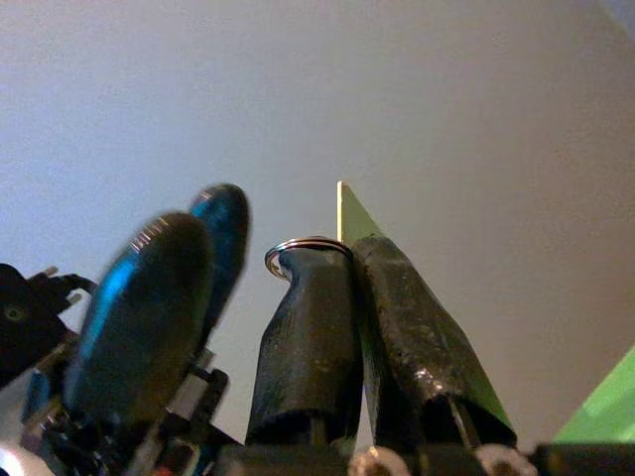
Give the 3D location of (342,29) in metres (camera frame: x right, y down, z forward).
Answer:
(0.035, -0.273, 0.539)

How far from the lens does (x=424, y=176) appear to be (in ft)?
1.83

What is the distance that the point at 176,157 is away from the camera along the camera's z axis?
0.48 meters

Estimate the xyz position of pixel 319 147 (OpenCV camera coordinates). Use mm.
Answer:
(5, -111, 525)

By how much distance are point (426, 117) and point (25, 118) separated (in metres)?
0.49

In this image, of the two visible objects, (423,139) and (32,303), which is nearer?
(32,303)

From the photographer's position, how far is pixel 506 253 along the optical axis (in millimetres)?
578

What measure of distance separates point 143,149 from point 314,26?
0.889 ft

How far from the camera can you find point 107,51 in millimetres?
467

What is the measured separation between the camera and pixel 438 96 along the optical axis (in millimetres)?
574

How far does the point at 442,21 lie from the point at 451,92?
10.8cm

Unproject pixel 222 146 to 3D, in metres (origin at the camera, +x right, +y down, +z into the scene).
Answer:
(-0.116, -0.106, 0.497)

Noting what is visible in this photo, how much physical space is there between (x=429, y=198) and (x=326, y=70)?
22.1 centimetres

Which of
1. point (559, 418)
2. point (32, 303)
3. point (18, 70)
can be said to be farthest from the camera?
point (559, 418)

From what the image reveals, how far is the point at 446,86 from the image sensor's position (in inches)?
22.81

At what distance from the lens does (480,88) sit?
23.36 inches

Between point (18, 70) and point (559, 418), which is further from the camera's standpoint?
point (559, 418)

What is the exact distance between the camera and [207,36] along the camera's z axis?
49.3 cm

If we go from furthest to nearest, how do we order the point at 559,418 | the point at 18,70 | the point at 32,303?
the point at 559,418 > the point at 18,70 > the point at 32,303

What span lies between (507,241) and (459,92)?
0.23 metres

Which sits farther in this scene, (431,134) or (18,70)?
(431,134)

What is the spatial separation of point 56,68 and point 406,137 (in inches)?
17.08

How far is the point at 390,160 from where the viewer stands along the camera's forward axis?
1.798 ft
